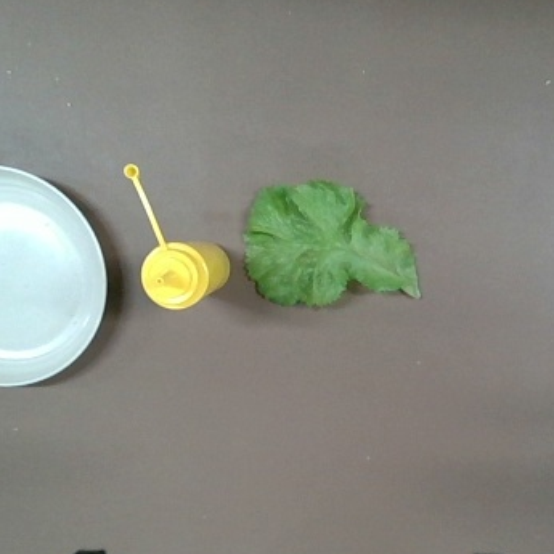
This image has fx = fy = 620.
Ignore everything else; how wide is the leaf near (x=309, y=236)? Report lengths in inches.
5.6 in.
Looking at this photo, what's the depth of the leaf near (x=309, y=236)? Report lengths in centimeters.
56.7 cm.
